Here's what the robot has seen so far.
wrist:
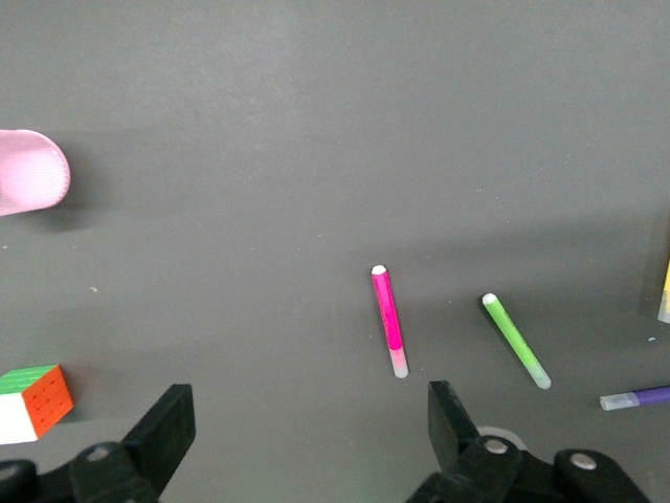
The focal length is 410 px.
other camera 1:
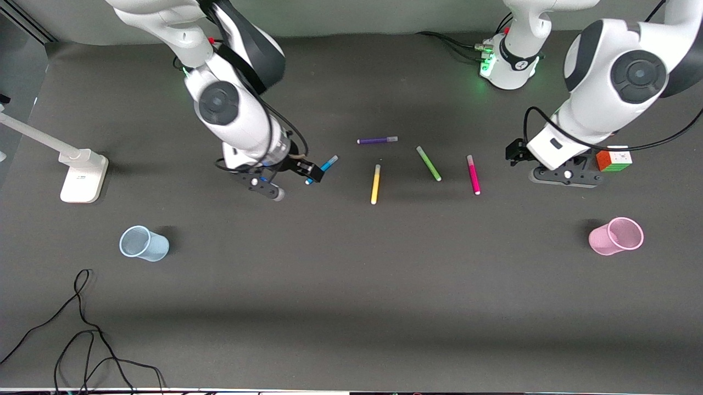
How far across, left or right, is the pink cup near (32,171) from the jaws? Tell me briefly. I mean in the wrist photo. Roughly 11 inches to the left for the pink cup near (32,171).
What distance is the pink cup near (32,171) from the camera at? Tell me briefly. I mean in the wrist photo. It's roughly 15 inches from the lens.
